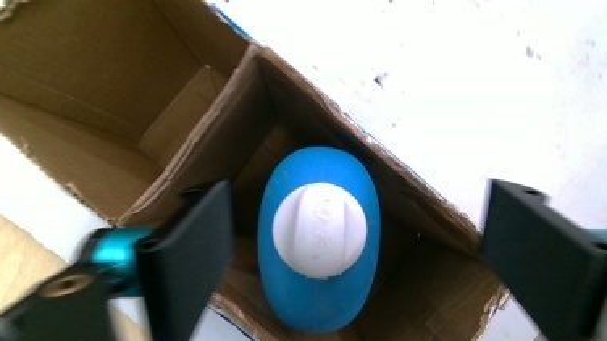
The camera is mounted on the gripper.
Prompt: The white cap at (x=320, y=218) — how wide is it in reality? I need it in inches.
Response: About 1.2 inches.

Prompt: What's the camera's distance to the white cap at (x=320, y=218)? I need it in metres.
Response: About 0.113 metres.

